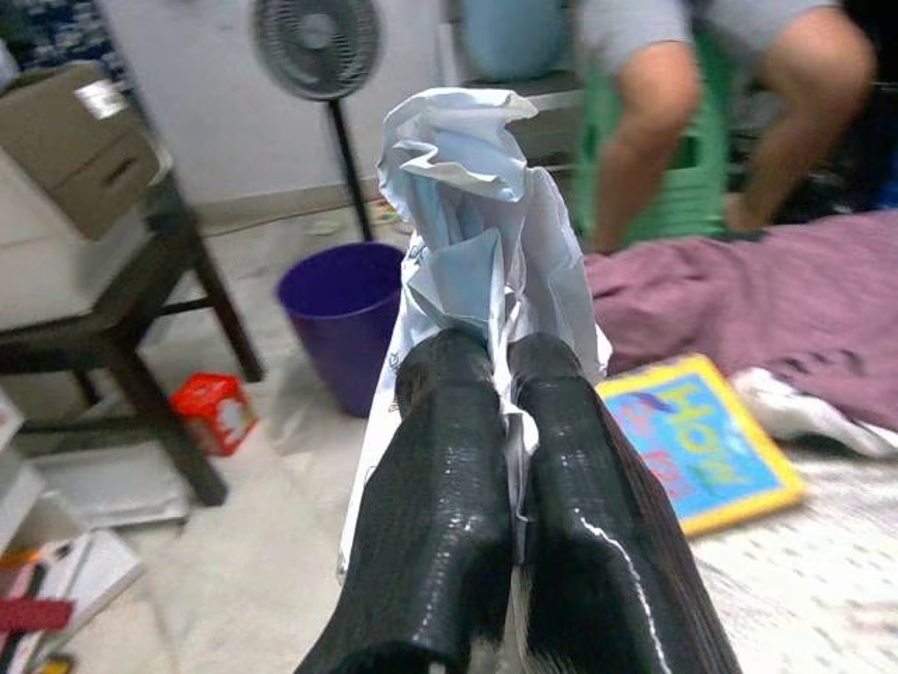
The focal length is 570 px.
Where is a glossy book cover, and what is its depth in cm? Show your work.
Position in the image: (702, 443)
Endpoints: (656, 365), (751, 519)
Size in pixels = √((751 − 656)² + (519 − 365)²) = 181 px
Real size ≈ 16.7 cm
Depth = focal length × real size / size in pixels = 570 × 16.7 / 181 = 52.6 cm
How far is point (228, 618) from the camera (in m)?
0.863
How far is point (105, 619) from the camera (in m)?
0.891
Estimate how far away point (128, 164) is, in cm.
87.7
